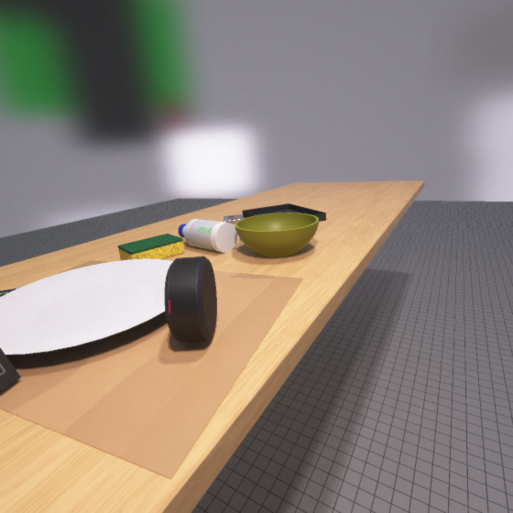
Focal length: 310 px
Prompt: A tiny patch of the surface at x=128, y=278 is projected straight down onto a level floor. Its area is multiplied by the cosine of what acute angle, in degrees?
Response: approx. 16°

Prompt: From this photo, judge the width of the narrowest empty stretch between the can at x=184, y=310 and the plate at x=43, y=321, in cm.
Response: approx. 1 centimetre

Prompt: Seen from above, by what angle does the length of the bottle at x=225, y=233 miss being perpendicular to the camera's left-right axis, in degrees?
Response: approx. 48°

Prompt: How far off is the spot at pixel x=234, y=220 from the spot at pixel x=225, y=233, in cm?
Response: approx. 25 centimetres

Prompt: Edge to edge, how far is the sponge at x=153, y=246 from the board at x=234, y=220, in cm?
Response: approx. 21 centimetres

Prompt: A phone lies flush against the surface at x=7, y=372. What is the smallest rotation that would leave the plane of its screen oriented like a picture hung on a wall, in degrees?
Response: approx. 19°

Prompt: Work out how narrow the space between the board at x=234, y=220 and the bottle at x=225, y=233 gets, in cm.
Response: approx. 16 centimetres

